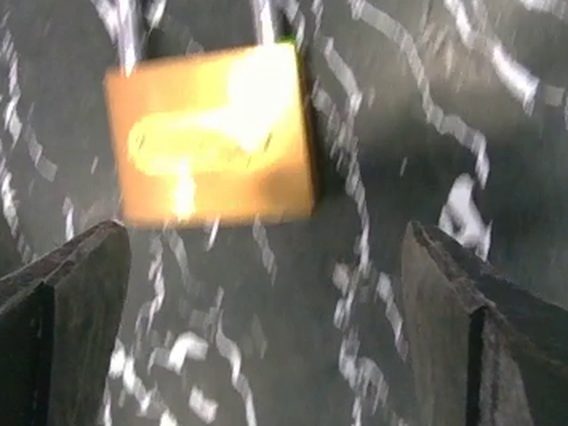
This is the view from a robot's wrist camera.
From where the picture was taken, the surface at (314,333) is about 23.3 centimetres away.
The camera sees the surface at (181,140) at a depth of 21.6 centimetres.
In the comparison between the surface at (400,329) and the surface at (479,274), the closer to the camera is the surface at (479,274).
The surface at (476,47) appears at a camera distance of 19.6 centimetres.
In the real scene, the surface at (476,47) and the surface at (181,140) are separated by 9.3 centimetres, point to point.
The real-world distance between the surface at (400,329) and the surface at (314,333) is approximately 2.9 centimetres.
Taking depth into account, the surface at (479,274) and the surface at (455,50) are 10.8 centimetres apart.
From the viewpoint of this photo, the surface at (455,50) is 19.8 centimetres away.
